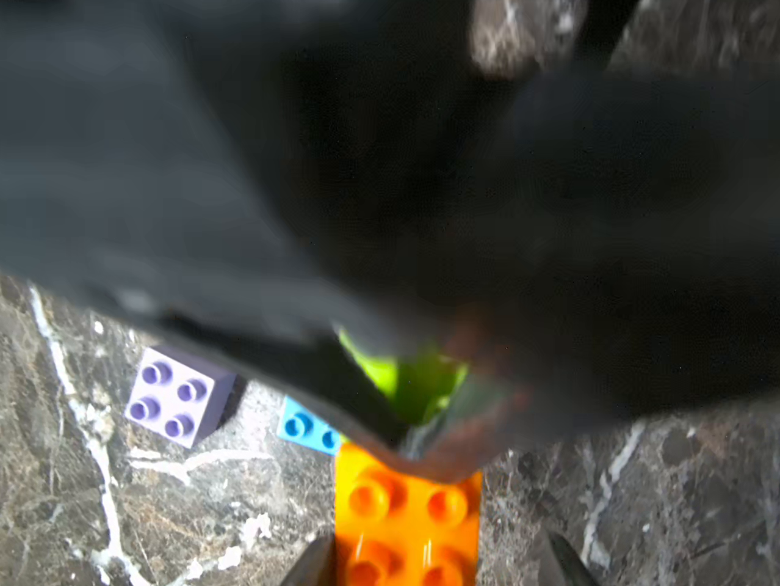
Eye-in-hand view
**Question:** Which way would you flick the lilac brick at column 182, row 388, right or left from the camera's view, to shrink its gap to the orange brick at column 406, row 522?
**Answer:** Right.

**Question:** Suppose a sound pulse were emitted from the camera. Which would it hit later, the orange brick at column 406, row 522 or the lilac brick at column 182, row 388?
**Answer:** The lilac brick.

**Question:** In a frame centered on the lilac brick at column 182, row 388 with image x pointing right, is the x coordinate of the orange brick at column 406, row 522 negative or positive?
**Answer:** Positive.

